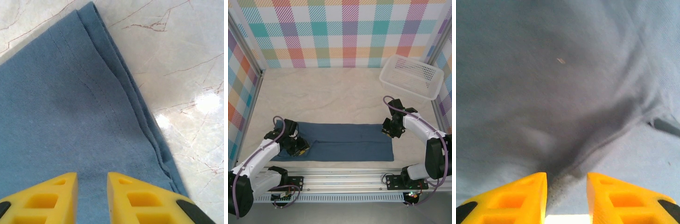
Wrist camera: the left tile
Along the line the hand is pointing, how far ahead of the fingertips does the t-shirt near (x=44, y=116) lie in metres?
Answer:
About 0.048 metres.
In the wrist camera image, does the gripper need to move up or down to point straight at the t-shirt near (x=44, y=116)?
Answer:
Up.
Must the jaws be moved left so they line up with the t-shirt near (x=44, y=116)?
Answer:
Yes.
